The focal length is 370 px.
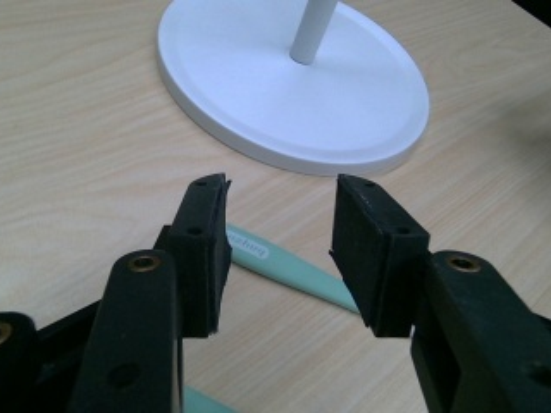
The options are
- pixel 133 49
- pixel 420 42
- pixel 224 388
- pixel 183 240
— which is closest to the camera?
pixel 183 240

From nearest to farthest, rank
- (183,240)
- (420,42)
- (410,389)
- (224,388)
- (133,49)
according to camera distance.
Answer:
(183,240), (224,388), (410,389), (133,49), (420,42)

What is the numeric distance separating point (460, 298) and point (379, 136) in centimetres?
20.4

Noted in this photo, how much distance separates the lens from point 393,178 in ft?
0.832

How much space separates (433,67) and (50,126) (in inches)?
12.57

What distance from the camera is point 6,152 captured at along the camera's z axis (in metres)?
0.183

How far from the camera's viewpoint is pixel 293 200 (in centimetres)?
21.8

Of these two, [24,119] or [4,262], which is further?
[24,119]

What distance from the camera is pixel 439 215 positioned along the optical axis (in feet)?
0.809

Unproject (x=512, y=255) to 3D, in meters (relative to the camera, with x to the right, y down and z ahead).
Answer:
(0.151, 0.031, 0.246)

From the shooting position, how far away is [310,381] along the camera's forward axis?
166 millimetres

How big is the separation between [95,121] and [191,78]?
65 millimetres

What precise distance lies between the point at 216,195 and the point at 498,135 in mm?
306

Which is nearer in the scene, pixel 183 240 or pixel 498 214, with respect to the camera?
pixel 183 240

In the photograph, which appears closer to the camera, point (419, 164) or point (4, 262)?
point (4, 262)

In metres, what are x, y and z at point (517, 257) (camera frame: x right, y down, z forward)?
(0.155, 0.033, 0.246)

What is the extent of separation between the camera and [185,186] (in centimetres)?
20.2

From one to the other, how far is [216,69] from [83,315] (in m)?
0.208

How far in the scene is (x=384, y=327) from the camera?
0.087m

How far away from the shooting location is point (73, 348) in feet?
0.218

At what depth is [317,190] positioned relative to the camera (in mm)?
228

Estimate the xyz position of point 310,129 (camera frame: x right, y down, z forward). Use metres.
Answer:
(0.022, -0.049, 0.239)

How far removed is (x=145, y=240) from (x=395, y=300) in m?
0.131
